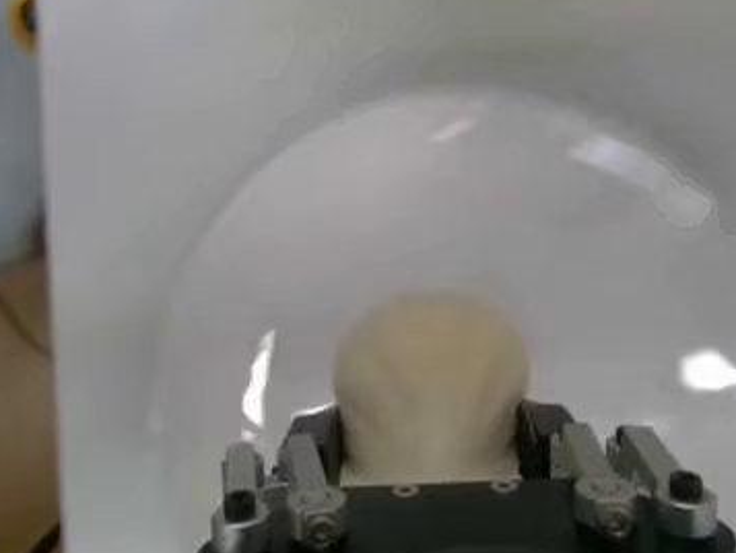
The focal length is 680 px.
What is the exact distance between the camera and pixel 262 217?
33.6cm

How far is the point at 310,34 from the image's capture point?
1.159ft

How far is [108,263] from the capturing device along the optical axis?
34.9 cm

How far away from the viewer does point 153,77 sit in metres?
0.350

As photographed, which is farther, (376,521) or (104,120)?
(104,120)

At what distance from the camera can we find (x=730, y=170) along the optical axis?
1.196 feet

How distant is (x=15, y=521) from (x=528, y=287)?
98.7cm

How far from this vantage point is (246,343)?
1.125ft

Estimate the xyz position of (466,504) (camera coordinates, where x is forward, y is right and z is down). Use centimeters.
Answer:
(15.5, 2.3, 5.2)

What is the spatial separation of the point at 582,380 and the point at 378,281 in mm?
120

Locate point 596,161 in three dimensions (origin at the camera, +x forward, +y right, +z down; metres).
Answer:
(0.344, 0.118, -0.059)

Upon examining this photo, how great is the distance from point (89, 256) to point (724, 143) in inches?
13.54

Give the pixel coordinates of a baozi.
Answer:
[431,380]

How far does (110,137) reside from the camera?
349 millimetres

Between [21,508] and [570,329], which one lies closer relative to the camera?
[570,329]

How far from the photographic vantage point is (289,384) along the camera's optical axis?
348 millimetres

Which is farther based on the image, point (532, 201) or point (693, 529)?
point (532, 201)

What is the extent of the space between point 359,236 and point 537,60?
0.444ft
